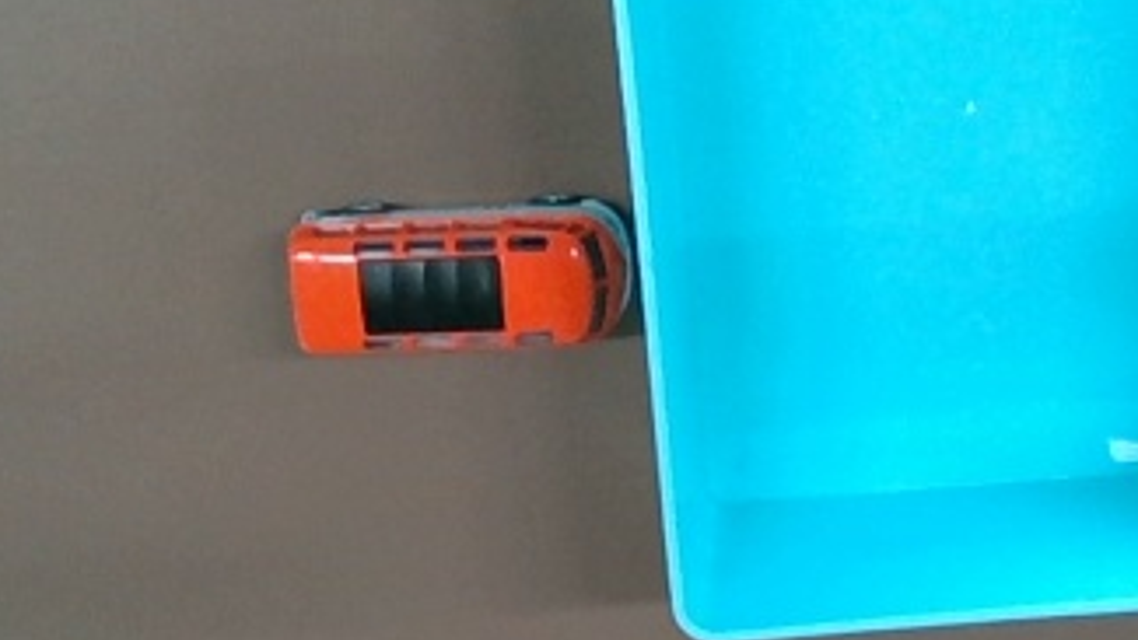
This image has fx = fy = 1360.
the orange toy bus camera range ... 47.7 cm.
